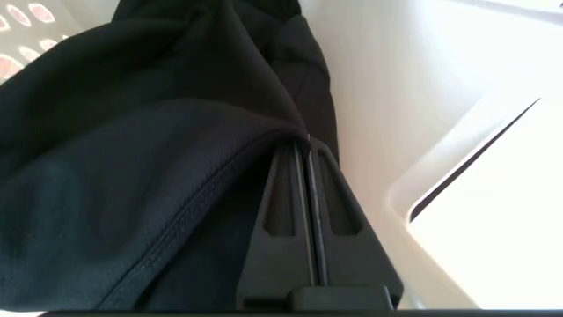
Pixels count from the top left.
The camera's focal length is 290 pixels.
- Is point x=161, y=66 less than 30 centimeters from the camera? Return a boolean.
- True
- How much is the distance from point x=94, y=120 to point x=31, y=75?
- About 4.0 centimeters
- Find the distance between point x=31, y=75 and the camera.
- About 16.0 centimeters
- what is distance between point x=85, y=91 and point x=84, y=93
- About 0.2 centimeters
